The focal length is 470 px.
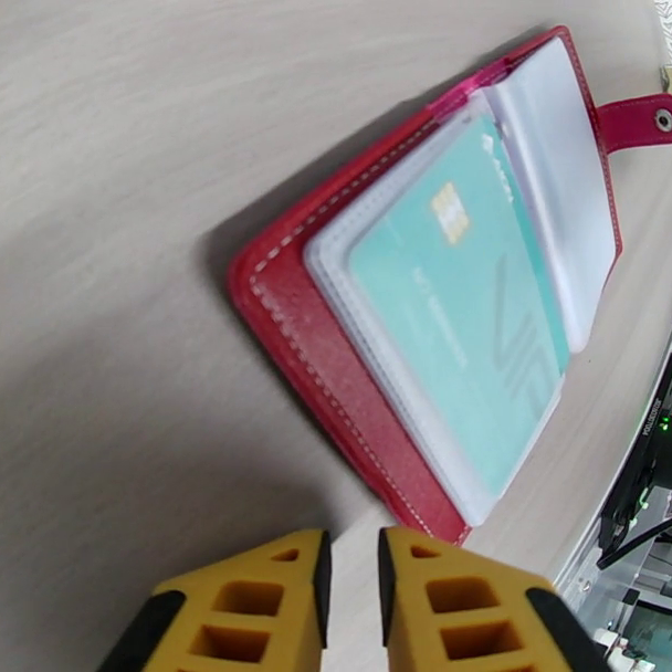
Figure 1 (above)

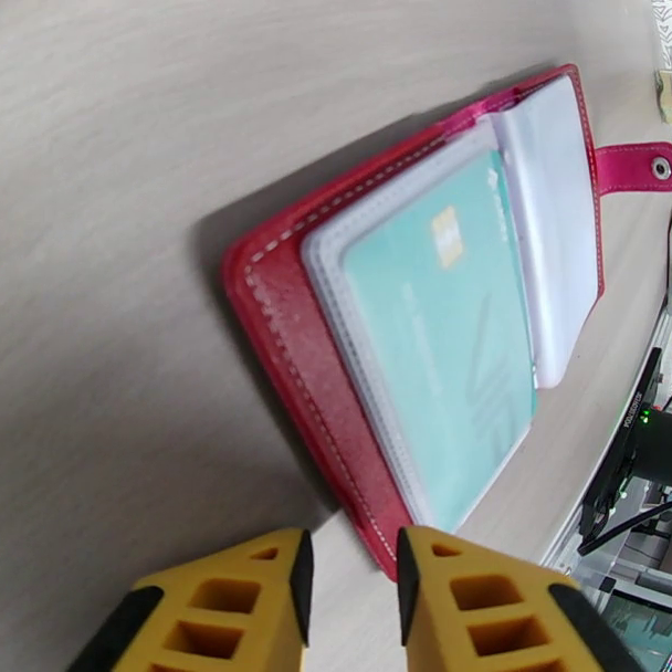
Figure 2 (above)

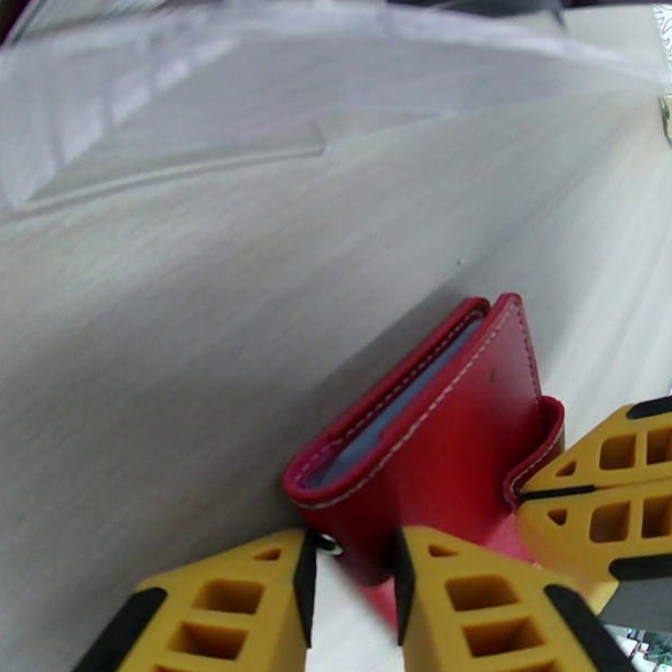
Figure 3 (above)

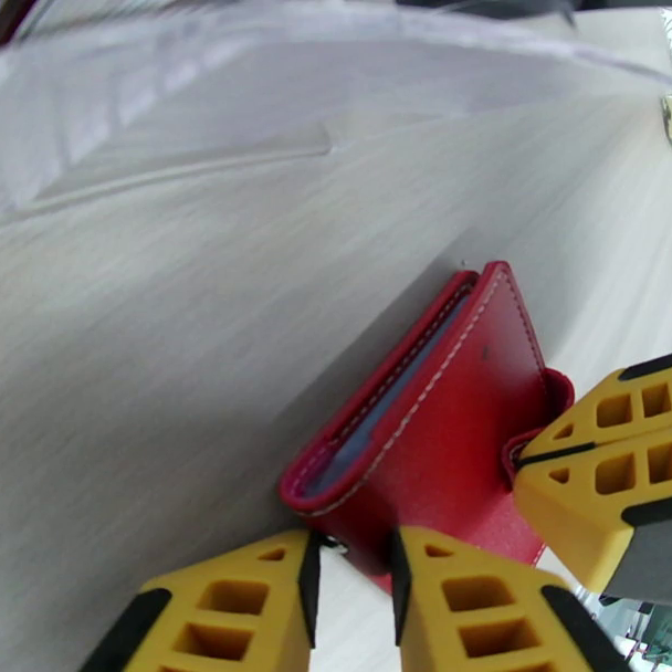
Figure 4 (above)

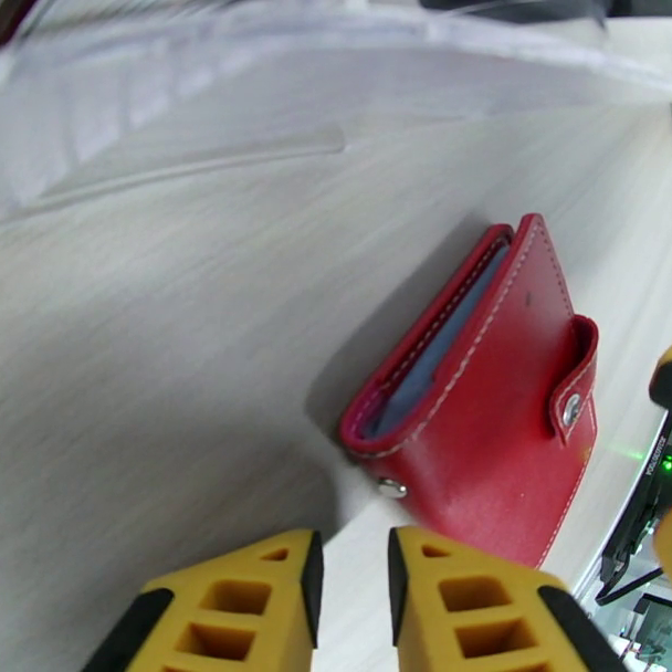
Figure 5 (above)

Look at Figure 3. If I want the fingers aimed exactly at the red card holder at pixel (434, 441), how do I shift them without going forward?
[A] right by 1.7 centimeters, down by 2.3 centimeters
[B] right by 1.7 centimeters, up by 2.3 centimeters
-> B
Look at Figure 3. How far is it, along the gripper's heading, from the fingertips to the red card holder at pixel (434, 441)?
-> 1.3 centimeters
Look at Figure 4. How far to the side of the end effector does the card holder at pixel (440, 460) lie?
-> right by 1.9 centimeters
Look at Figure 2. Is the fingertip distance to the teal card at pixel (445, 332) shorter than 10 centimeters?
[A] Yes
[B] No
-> A
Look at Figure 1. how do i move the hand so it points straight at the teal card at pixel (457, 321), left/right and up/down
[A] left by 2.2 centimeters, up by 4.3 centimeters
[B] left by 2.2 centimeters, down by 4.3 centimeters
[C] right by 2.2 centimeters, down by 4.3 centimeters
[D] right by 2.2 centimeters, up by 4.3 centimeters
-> D
